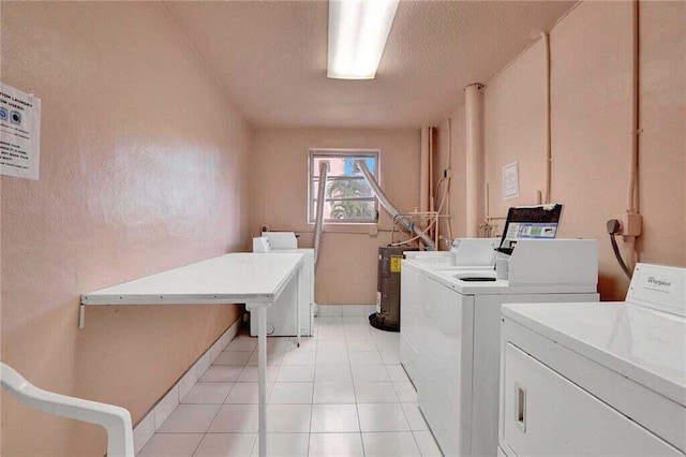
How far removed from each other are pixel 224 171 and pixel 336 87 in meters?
1.24

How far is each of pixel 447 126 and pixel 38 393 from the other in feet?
11.8

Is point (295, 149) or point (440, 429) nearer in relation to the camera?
point (440, 429)

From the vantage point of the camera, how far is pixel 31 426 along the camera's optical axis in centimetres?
99

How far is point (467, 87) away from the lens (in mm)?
2676

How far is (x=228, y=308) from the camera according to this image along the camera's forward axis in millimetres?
3045

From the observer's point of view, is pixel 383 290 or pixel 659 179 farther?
pixel 383 290

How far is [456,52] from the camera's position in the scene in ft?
7.06

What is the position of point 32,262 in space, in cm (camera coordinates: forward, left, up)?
(100, 98, -11)

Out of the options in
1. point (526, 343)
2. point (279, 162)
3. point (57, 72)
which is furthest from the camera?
point (279, 162)

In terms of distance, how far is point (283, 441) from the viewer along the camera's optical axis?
1.64 m

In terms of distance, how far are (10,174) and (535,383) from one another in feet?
5.26

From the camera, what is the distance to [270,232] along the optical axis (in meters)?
3.73

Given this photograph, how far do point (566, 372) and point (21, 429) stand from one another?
156 centimetres

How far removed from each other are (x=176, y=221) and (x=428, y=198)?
2.78m

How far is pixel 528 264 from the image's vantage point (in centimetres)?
138

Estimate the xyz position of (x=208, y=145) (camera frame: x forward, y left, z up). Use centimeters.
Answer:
(246, 106, 65)

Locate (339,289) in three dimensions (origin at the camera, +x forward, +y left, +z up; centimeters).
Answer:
(391, 5, -76)

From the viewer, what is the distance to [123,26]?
142 cm

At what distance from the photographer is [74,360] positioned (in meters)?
1.18

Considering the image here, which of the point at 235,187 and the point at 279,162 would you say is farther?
the point at 279,162

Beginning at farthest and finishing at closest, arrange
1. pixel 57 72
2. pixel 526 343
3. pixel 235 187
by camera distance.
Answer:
1. pixel 235 187
2. pixel 57 72
3. pixel 526 343

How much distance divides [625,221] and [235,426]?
2.21m
